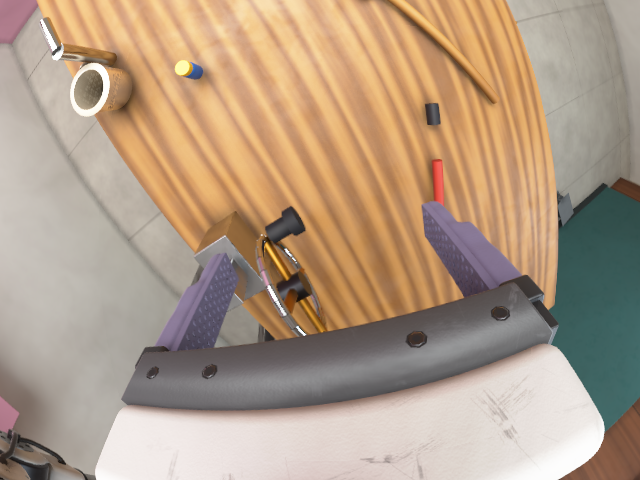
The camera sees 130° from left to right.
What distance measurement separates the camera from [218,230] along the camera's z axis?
0.387 m

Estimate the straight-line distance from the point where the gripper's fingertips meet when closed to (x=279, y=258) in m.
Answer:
0.111

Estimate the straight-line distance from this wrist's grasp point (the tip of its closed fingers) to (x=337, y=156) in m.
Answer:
0.287

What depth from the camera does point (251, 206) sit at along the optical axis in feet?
1.406

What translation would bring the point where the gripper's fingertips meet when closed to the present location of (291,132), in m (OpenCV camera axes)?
(-0.043, -0.157, 0.232)

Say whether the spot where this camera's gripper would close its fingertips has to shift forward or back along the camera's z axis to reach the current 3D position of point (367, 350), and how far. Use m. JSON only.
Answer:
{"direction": "back", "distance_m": 0.095}

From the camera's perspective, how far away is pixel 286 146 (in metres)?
0.393

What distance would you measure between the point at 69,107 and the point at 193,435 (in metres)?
1.688

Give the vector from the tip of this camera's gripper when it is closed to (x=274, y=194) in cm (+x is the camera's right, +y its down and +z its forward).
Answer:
(-7.2, -7.2, 27.2)

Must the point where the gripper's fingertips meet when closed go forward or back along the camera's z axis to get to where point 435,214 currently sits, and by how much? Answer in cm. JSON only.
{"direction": "back", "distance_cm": 2.6}

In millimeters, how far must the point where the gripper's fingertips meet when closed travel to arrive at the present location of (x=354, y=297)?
402

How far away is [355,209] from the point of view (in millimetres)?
451

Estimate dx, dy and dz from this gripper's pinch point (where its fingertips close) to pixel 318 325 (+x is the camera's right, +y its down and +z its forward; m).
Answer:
(-0.004, 0.081, 0.112)

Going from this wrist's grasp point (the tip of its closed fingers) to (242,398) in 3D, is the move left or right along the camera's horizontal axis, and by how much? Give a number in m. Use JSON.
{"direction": "left", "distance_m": 0.019}

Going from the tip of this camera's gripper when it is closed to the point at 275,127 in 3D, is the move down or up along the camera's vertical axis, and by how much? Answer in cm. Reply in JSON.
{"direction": "up", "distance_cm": 16.3}

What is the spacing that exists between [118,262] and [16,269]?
0.576 metres

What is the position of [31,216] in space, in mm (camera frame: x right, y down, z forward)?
(-1194, -97, 723)

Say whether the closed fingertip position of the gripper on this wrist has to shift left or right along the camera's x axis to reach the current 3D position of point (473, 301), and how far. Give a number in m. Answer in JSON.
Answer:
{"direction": "right", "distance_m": 0.034}

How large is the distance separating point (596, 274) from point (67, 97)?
3.144 m

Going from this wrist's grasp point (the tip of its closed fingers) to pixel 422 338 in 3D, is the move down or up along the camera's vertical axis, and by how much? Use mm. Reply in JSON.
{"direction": "down", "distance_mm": 19}
